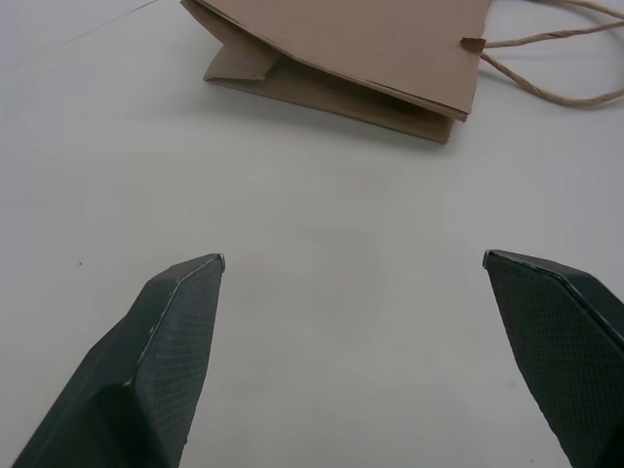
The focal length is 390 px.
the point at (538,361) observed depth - 0.078 m
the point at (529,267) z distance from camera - 0.080 m
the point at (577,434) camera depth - 0.066 m
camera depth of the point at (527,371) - 0.082 m
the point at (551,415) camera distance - 0.073 m
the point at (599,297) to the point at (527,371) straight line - 0.025 m
